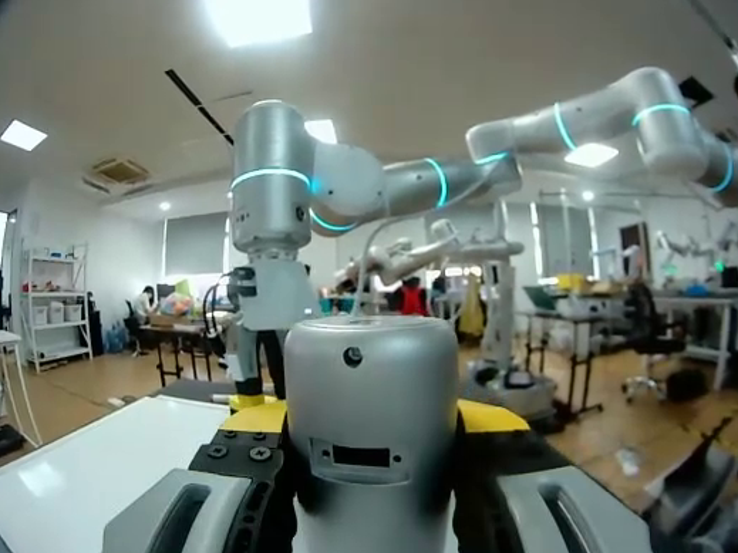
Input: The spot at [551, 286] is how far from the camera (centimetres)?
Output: Approx. 436.7 cm
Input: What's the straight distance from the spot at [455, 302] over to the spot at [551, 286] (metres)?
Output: Approx. 1.680 m
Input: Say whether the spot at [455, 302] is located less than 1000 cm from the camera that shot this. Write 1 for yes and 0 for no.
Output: 1
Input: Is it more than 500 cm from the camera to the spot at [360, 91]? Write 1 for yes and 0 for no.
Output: 0
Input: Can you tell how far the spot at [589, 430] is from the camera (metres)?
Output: Approx. 1.346 m
